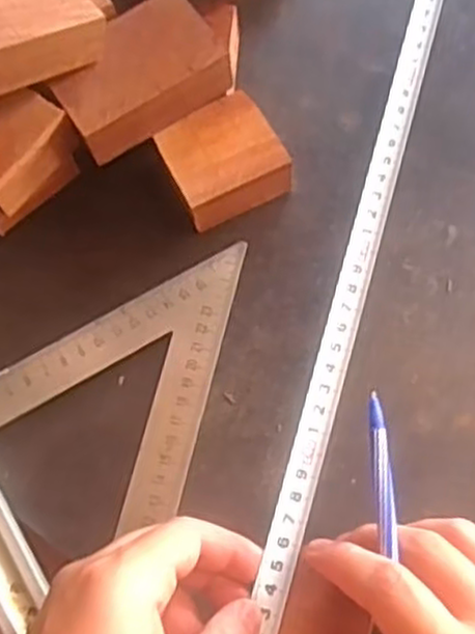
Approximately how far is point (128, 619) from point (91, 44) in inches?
10.71

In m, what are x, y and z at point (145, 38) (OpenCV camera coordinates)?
(-0.047, -0.143, 0.408)

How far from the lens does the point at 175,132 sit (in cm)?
42.1

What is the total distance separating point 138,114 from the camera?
15.72 inches

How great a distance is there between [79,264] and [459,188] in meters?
0.212

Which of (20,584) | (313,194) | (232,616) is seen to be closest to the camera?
(232,616)

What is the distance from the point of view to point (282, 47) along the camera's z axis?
18.60 inches

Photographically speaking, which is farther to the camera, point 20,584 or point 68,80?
point 68,80

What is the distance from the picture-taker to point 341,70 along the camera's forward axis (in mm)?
458

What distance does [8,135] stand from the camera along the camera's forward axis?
0.393m

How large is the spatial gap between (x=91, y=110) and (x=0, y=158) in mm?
51

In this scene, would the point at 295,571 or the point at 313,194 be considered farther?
the point at 313,194

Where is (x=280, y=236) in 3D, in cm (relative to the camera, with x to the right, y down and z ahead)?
(2.3, -4.4, 42.2)

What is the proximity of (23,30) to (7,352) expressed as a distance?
158 millimetres

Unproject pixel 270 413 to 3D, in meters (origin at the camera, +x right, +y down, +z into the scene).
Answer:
(0.016, 0.048, 0.385)

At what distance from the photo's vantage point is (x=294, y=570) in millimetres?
329

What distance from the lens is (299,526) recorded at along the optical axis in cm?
33.4

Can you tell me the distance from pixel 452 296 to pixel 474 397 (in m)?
0.055

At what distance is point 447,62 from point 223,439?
10.17 inches

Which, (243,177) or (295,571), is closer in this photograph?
(295,571)

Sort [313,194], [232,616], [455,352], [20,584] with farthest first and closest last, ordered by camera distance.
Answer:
[313,194] → [455,352] → [20,584] → [232,616]

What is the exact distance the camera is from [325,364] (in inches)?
13.92

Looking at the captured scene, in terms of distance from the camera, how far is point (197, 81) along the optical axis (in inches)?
15.87
